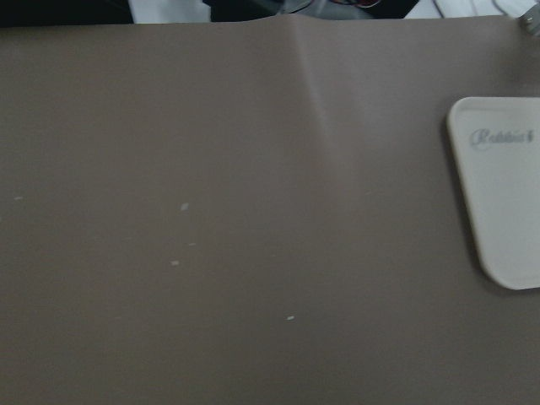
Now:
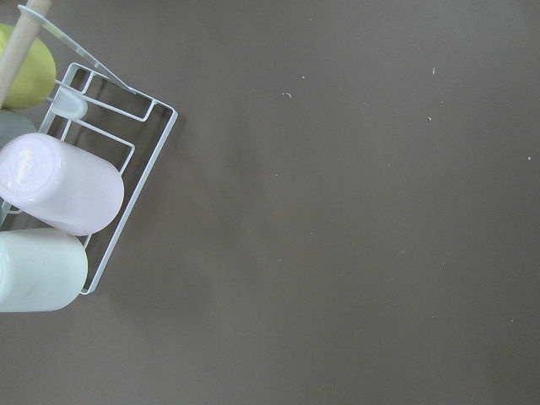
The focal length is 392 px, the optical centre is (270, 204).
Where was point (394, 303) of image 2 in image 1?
out of view
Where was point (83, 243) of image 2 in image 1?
out of view
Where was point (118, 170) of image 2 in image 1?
out of view
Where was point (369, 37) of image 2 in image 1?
[122, 157]
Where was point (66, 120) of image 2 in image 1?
out of view
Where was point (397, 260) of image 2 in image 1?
out of view
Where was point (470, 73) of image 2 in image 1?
[235, 210]
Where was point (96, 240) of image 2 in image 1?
out of view
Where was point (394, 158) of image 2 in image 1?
[131, 305]
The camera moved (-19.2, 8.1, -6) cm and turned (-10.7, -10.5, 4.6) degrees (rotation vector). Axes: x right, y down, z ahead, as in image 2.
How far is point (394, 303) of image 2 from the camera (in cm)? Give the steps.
In image 1: out of view, so can't triangulate
Depth by eye ≈ 43.5 cm
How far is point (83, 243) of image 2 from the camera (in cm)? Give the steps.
In image 1: out of view, so can't triangulate
Depth by eye ≈ 44.5 cm
